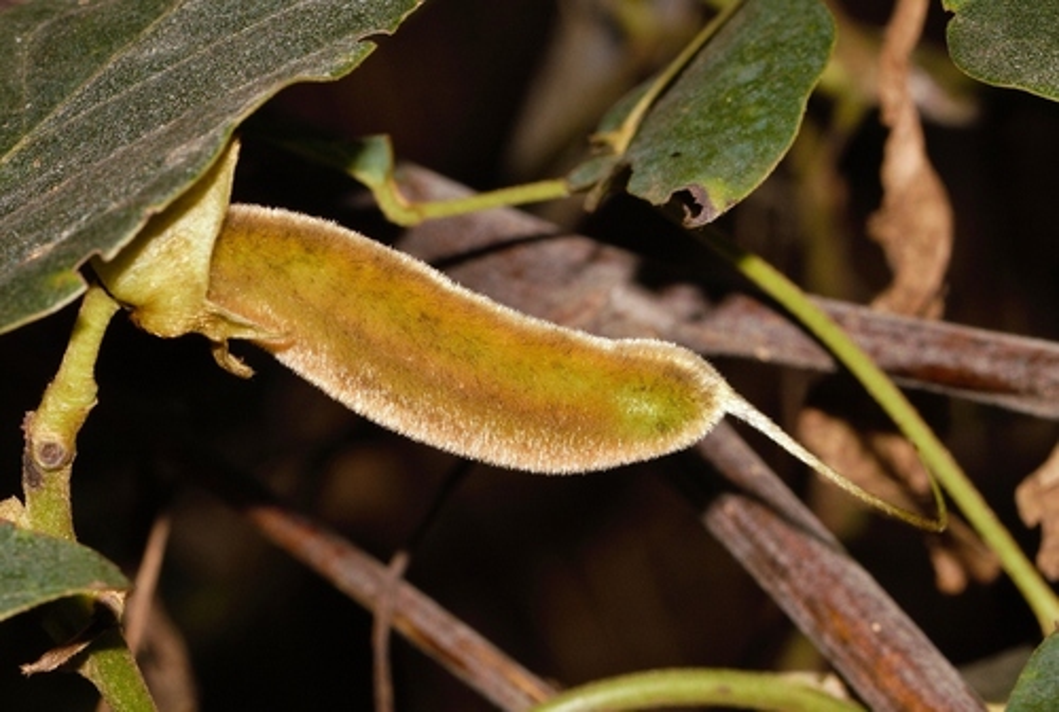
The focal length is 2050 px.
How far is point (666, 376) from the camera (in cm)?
13.6
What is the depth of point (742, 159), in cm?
14.5
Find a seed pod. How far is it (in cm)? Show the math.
Location: (456, 354)
Edge pixels: (214, 265), (697, 439)
Span in pixels = sqrt((697 - 214)^2 + (439 - 265)^2) = 513 px
True span: about 3.4 cm
Distance = focal length * true span / span in pixels = 2050 * 3.4 / 513 = 13.6 cm
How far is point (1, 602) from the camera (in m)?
0.126
